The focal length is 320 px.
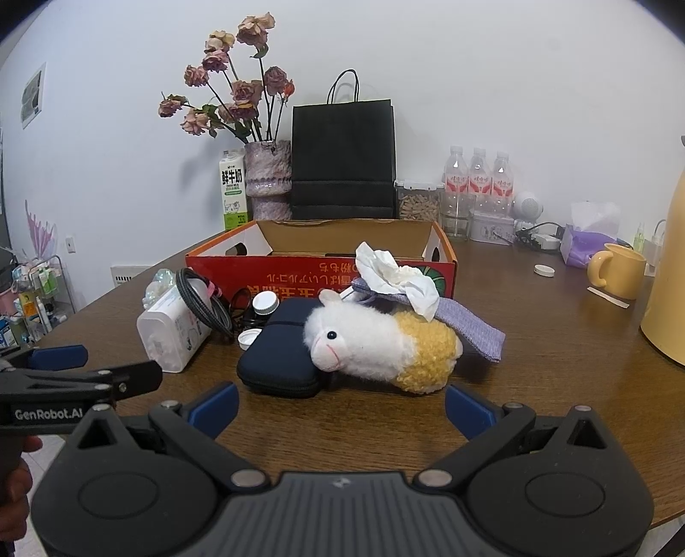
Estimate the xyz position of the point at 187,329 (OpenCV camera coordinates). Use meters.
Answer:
(-0.148, 0.020, 0.277)

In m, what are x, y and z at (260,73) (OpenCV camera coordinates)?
(-0.247, -0.699, 0.733)

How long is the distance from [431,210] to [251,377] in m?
0.622

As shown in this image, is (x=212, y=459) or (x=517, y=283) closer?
(x=212, y=459)

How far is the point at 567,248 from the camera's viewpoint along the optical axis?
55.9 centimetres

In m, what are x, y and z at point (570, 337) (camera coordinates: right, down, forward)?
(0.272, 0.035, 0.309)

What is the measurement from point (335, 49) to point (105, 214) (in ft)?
3.768

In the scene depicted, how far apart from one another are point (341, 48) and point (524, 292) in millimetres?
782

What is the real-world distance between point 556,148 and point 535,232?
257 mm

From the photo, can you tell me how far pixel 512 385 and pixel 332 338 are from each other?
16.6 cm

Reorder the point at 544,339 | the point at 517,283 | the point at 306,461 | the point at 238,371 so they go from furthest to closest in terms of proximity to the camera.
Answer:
the point at 517,283
the point at 544,339
the point at 238,371
the point at 306,461

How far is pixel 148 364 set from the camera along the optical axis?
0.541ft

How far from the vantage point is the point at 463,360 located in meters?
0.289

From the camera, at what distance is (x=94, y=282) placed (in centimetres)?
127.3

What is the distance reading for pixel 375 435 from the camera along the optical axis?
0.698 feet

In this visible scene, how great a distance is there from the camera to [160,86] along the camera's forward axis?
793 mm

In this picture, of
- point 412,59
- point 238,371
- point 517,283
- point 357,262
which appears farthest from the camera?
point 412,59

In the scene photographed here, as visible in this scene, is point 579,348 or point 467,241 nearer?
point 579,348

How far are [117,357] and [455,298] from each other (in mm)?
433

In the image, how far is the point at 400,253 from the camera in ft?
1.807

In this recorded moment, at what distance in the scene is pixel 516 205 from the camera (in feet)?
2.307

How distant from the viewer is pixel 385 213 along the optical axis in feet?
2.403
